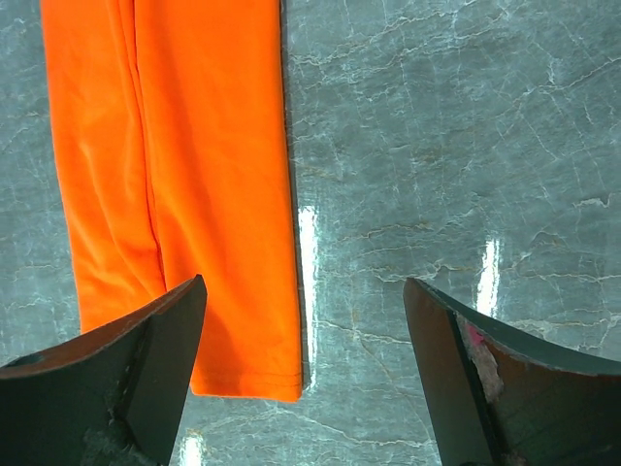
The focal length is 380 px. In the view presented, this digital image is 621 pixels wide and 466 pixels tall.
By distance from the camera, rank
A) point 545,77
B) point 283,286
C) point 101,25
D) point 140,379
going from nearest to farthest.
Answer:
point 140,379, point 545,77, point 283,286, point 101,25

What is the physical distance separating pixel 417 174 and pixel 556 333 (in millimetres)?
119

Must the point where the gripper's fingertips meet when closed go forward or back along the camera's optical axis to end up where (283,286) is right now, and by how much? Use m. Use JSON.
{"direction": "forward", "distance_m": 0.108}

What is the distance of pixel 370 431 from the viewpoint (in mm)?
251

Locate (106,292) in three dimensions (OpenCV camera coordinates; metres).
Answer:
(-0.166, 0.048, 0.310)

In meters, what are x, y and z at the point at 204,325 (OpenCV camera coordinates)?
(-0.076, 0.067, 0.275)

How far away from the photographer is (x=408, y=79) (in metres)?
0.229

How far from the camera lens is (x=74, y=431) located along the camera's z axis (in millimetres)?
66

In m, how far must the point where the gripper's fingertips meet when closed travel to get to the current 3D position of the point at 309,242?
0.109

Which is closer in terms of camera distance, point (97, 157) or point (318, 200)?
point (318, 200)

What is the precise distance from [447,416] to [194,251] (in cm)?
21.3

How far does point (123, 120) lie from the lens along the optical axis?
10.91 inches

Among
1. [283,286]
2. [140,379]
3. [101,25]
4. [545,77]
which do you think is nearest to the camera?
[140,379]

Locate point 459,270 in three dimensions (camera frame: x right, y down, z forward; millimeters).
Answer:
(90, 22, 226)

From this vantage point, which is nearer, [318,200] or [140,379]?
[140,379]

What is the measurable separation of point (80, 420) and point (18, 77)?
1.280 feet

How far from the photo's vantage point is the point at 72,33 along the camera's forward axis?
291 mm

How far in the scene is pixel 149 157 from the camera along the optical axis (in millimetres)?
274

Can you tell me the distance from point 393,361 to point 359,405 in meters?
0.039

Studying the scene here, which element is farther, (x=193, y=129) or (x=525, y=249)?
(x=193, y=129)

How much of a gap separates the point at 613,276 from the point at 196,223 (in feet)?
0.841

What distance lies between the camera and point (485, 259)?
0.221 m

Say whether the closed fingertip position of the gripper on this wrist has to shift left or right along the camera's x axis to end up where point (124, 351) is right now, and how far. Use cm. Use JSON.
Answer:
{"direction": "left", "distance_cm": 3.9}

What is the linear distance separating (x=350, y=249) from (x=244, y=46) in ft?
0.501

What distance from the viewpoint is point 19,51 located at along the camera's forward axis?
33.5cm

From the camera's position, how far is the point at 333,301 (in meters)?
0.254

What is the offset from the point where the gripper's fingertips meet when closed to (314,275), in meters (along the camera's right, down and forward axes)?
(0.006, 0.007, 0.108)
